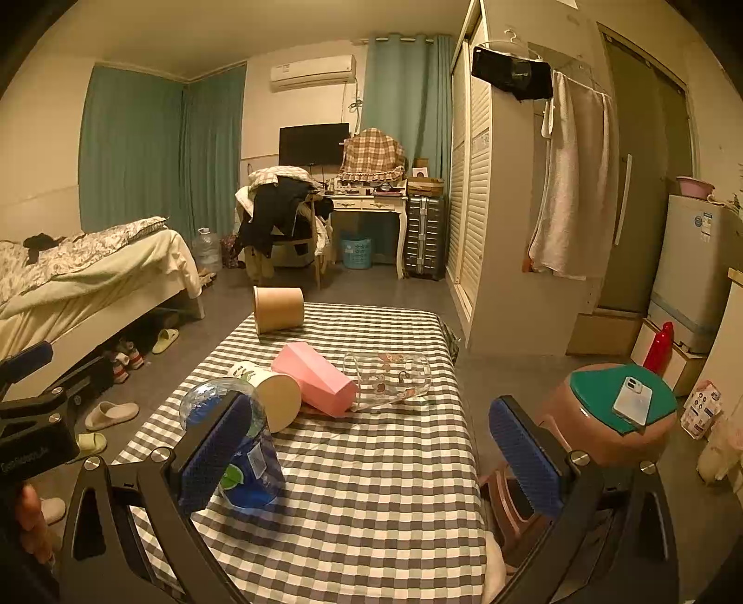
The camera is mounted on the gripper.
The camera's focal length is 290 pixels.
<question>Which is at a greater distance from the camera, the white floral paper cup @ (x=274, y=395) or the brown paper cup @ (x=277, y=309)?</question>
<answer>It's the brown paper cup.</answer>
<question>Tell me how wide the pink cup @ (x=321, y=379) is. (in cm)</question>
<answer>I'd put it at 5.1 cm.</answer>
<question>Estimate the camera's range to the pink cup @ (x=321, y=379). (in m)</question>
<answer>Depth: 0.311 m.</answer>
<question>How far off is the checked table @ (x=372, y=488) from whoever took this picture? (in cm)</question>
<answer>It's about 23.1 cm away.</answer>
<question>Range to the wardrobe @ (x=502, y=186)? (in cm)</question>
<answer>Estimated at 106.5 cm.</answer>
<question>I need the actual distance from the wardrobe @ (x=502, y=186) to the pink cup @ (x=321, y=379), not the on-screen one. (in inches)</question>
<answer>Roughly 45.6 in in a straight line.</answer>
